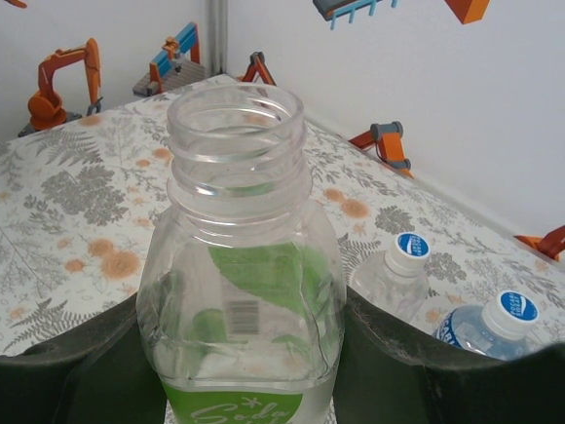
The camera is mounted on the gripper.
Query: Grasp planning: width of the whitish bottle cap near x=509, y=314?
a) 0.060 m b) 0.035 m c) 0.177 m d) 0.103 m
Result: b
Query: In this picture, how far from the camera is the blue-labelled bottle near x=492, y=330?
a) 0.279 m b) 0.487 m
Result: a
